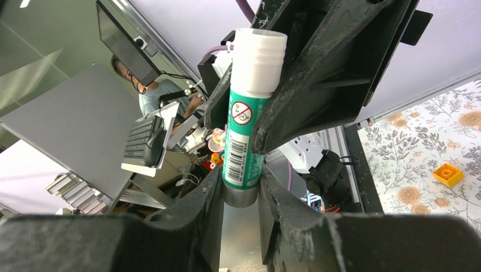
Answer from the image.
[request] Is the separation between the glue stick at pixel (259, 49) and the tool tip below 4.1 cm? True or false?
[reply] False.
